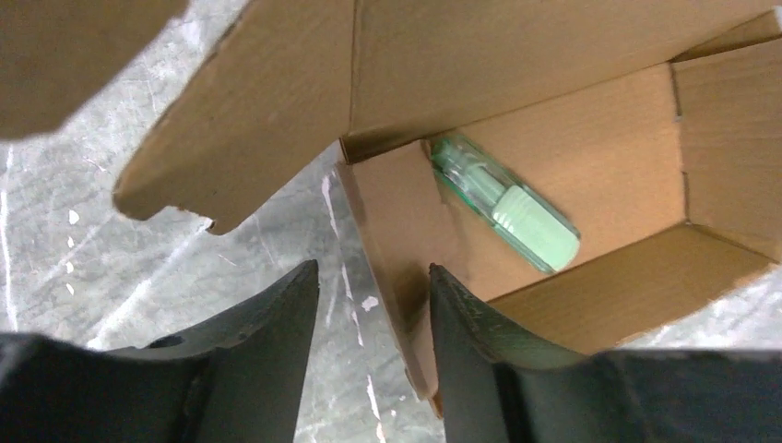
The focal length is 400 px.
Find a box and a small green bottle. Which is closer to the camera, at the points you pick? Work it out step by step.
Box: at (639, 136), depth ~ 20.7 cm
Small green bottle: at (530, 225), depth ~ 18.3 cm
Depths: 18.3 < 20.7
Closer: small green bottle
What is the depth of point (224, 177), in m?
0.07
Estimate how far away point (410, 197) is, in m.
0.15
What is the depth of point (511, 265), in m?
0.20
